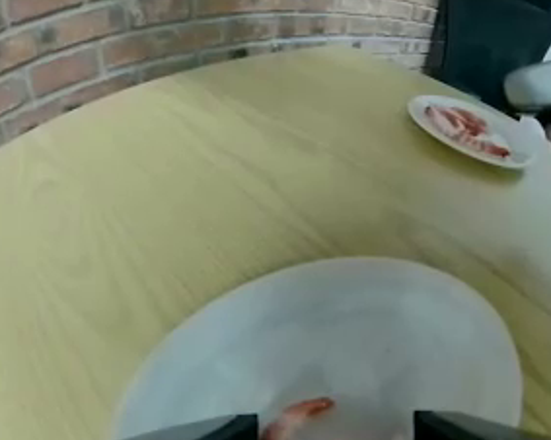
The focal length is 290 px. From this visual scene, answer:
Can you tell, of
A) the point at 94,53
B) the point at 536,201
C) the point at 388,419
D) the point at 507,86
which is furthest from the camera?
the point at 94,53

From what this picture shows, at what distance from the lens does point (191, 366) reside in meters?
0.11

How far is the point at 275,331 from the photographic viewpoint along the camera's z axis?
12.4cm

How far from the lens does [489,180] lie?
226 millimetres

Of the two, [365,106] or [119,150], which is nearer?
[119,150]

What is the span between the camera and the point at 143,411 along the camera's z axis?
0.317 feet

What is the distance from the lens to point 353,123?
282 mm

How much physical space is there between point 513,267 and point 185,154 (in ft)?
0.84

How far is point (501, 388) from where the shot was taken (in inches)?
3.57

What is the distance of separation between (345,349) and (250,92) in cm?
29.8

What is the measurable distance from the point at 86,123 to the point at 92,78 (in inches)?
9.98

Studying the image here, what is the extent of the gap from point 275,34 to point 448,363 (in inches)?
28.33

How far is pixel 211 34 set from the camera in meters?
0.55

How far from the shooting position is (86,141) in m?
0.26

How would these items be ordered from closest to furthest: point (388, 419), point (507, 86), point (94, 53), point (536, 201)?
1. point (388, 419)
2. point (507, 86)
3. point (536, 201)
4. point (94, 53)

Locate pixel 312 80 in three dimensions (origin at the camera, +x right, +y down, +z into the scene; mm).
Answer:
(42, -179, 365)

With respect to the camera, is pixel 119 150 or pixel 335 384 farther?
pixel 119 150

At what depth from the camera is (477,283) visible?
0.480ft

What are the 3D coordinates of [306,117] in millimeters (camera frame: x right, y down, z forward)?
(28, -101, 286)

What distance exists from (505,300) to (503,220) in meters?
0.08

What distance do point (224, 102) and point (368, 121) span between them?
15.0 centimetres

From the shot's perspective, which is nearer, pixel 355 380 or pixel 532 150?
pixel 355 380

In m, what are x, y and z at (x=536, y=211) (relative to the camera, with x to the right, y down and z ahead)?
(0.227, -0.017, 0.198)
